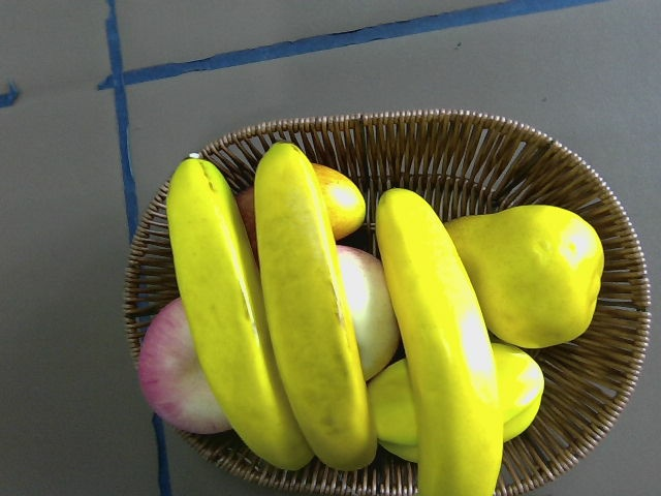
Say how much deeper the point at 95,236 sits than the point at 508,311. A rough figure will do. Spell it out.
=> twelve centimetres
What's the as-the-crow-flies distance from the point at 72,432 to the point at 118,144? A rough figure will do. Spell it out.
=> twenty-three centimetres
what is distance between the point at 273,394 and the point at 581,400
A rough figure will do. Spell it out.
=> eighteen centimetres
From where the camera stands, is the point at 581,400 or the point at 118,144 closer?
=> the point at 581,400
